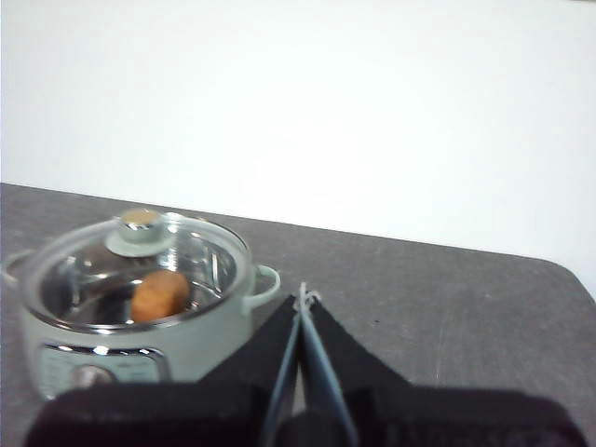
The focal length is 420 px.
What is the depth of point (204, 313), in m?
0.402
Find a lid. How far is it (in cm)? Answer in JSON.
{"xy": [140, 251], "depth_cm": 43.9}
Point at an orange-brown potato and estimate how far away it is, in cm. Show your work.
Pixel: (158, 293)
Endpoints: (131, 296), (189, 296)
Size in the image = 189 - 131 = 58 px
Physical size ~ 6.7 cm
Depth = focal length * physical size / size in the image = 420 * 6.7 / 58 = 48.5 cm
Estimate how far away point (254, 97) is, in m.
0.784
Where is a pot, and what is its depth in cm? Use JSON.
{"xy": [209, 349], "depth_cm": 42.0}
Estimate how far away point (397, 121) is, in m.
0.760
